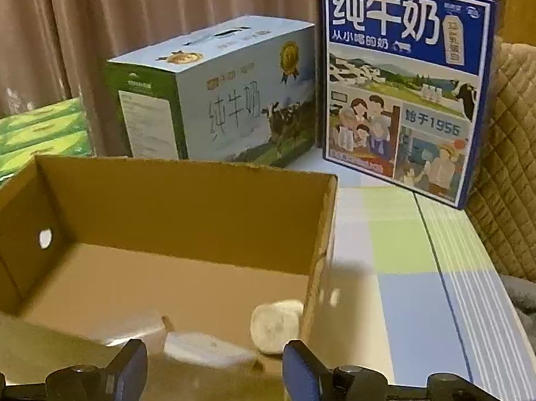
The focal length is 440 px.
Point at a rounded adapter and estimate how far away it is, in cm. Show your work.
Pixel: (275, 318)
Edge pixels: (276, 301), (276, 356)
Apparent size = 356 - 301 = 55 px
Real size ≈ 4.8 cm
Distance = focal length · real size / apparent size = 440 · 4.8 / 55 = 38.4 cm
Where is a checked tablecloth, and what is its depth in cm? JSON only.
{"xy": [408, 261], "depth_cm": 45.8}
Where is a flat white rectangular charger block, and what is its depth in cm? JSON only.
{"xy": [201, 348], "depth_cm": 34.8}
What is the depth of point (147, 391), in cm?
27.8
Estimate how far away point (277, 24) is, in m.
0.548
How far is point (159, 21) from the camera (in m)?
1.314
